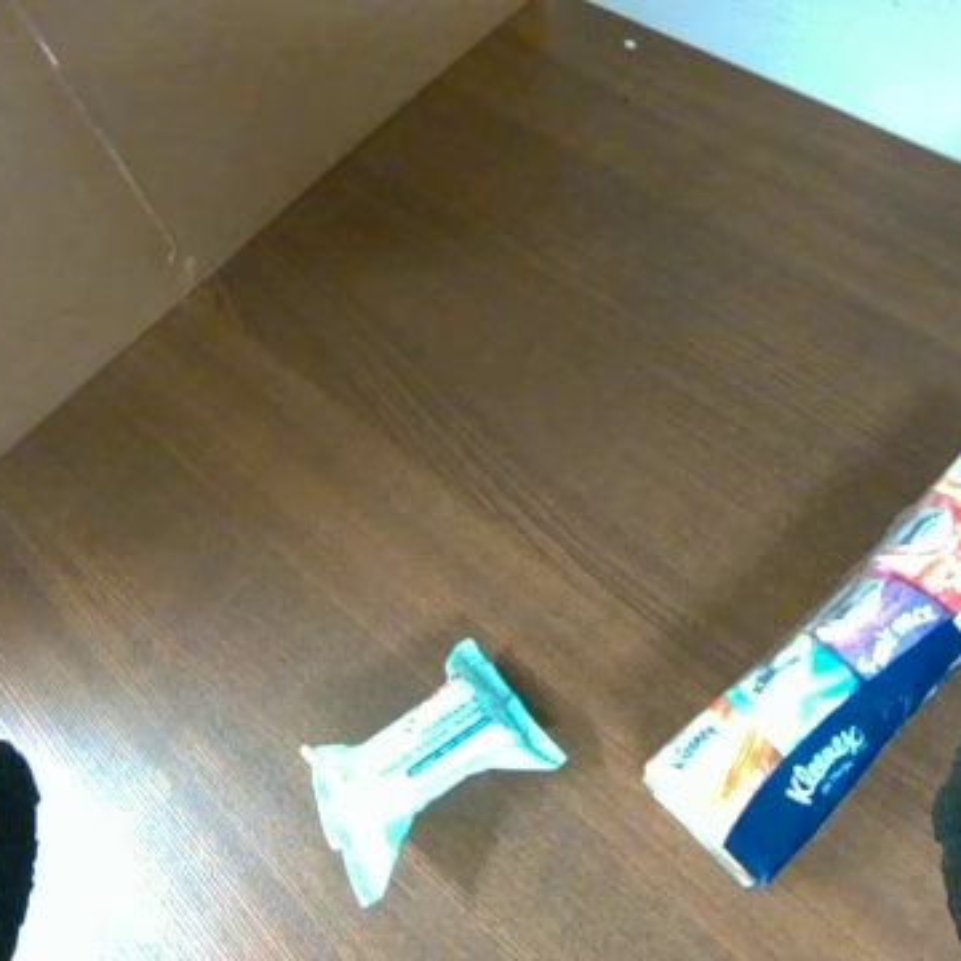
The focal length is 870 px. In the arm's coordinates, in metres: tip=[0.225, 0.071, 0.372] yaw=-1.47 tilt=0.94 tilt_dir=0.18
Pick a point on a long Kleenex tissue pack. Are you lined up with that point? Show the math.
Long Kleenex tissue pack: at (764, 762)
Spot straight below the gripper: (593, 898)
Gap right in the image: about 0.083 m
Gap up in the image: about 0.056 m
Image right, in the arm's axes = (cos(yaw), sin(yaw)) = (cos(-1.47), sin(-1.47)) = (0.101, -0.995)
Image up, in the arm's axes = (-sin(yaw), cos(yaw)) = (0.995, 0.101)
Move = gap right * image right + gap up * image up = 0.083 * (0.101, -0.995) + 0.056 * (0.995, 0.101) = (0.064, -0.077) m
Target = tip + move = (0.225, 0.071) + (0.064, -0.077) = (0.289, -0.006) m
Distance to move = sqrt(0.064^2 + (-0.077)^2) = 0.100 m
Lined up (within 0.02 m)? 0.100 >= 0.02, so no
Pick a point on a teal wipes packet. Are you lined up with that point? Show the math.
Teal wipes packet: at (468, 732)
Spot straight below the gripper: (593, 898)
Gap right in the image: about -0.059 m
Gap up in the image: about 0.074 m
Image right, in the arm's axes = (cos(yaw), sin(yaw)) = (cos(-1.47), sin(-1.47)) = (0.101, -0.995)
Image up, in the arm's axes = (-sin(yaw), cos(yaw)) = (0.995, 0.101)
Move = gap right * image right + gap up * image up = -0.059 * (0.101, -0.995) + 0.074 * (0.995, 0.101) = (0.068, 0.066) m
Target = tip + move = (0.225, 0.071) + (0.068, 0.066) = (0.293, 0.137) m
Distance to move = sqrt(0.068^2 + 0.066^2) = 0.095 m
Lined up (within 0.02 m)? 0.095 >= 0.02, so no
